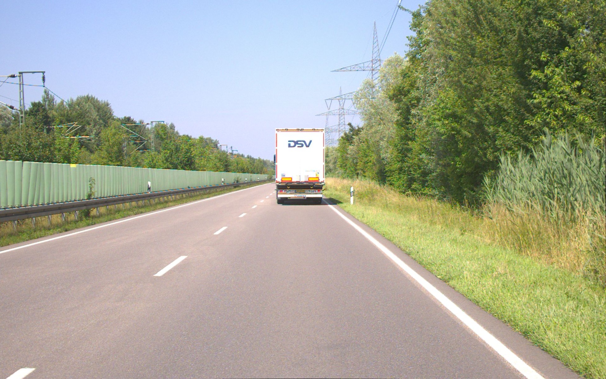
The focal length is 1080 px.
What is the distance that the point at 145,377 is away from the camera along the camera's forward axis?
316 inches

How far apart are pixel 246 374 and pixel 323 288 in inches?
241

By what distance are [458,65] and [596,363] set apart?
32.9 metres

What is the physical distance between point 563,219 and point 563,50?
1366 cm

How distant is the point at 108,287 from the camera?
1454 cm

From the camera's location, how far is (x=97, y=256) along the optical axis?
20.1m

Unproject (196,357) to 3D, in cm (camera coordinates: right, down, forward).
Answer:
(-86, 141, 896)

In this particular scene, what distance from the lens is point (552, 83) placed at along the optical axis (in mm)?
31260

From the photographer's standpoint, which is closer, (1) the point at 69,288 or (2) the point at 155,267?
(1) the point at 69,288

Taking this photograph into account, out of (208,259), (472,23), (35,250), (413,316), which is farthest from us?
(472,23)

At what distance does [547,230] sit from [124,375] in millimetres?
11660

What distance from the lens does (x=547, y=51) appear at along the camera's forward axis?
3188 centimetres

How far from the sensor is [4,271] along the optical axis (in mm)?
17142

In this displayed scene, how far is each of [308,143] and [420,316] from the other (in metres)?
43.9

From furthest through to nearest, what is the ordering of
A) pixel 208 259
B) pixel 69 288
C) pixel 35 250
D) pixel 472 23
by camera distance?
pixel 472 23
pixel 35 250
pixel 208 259
pixel 69 288

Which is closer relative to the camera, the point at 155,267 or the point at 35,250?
the point at 155,267

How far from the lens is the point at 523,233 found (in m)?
20.1

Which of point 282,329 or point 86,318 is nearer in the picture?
point 282,329

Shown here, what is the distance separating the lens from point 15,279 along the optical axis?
51.9 ft

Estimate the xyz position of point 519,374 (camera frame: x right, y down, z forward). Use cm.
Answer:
(165, 142, 818)

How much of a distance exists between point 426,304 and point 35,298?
480 cm

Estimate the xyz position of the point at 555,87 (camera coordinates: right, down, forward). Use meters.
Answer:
(7.40, -2.84, 31.40)

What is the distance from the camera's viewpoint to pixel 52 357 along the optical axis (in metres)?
8.94
